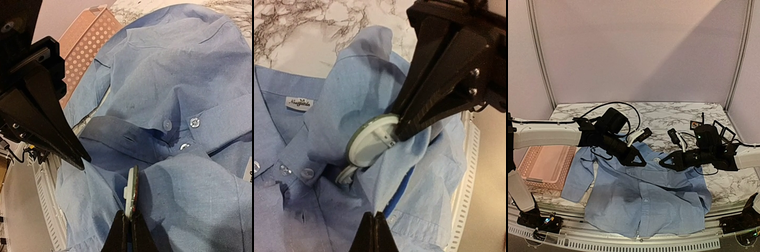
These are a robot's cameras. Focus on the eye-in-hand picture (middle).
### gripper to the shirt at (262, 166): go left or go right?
Pretty sure it's left.

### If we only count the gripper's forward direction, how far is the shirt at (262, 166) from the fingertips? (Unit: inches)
Around 2 in to go.

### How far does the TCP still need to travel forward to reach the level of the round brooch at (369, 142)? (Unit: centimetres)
Looks like 3 cm.

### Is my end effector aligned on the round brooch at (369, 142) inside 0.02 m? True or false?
False.

